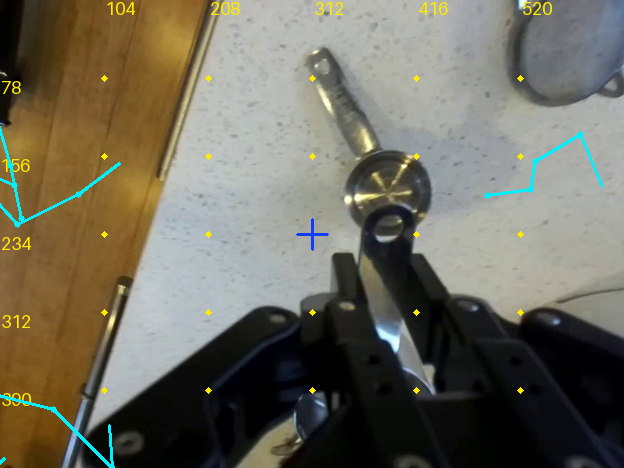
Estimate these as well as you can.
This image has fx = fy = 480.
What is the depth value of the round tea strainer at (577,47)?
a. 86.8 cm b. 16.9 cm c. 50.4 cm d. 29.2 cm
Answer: d. 29.2 cm
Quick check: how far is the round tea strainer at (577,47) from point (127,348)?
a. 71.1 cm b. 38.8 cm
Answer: b. 38.8 cm
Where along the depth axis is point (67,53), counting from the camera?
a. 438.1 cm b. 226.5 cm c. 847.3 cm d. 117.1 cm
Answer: d. 117.1 cm
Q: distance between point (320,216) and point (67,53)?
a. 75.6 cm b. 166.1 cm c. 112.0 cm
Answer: c. 112.0 cm
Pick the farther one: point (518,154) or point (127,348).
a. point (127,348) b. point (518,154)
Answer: a. point (127,348)
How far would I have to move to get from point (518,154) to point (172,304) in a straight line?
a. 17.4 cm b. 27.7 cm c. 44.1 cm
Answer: b. 27.7 cm
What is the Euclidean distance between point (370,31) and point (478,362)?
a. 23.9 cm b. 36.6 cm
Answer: a. 23.9 cm
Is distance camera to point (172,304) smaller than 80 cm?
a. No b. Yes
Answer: b. Yes
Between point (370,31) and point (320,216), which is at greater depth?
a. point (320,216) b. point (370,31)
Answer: a. point (320,216)
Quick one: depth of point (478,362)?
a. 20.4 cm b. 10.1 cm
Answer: b. 10.1 cm
